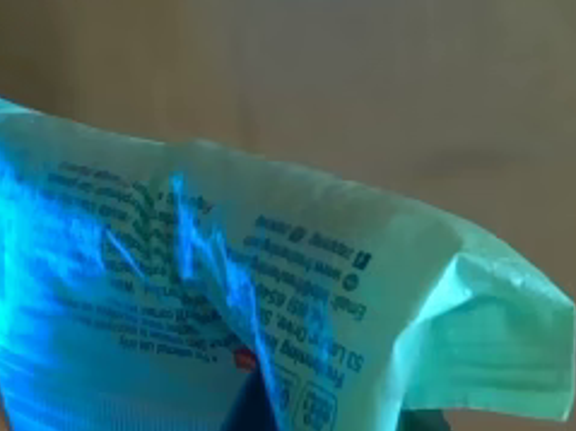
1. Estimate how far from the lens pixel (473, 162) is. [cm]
22.8 cm.
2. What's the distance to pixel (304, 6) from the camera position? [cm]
21.4 cm.
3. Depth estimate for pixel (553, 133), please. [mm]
217 mm.
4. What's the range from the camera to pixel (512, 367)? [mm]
97 mm.
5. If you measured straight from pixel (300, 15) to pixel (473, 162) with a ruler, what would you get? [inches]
2.6 in.
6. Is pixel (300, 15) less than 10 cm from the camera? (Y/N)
N.
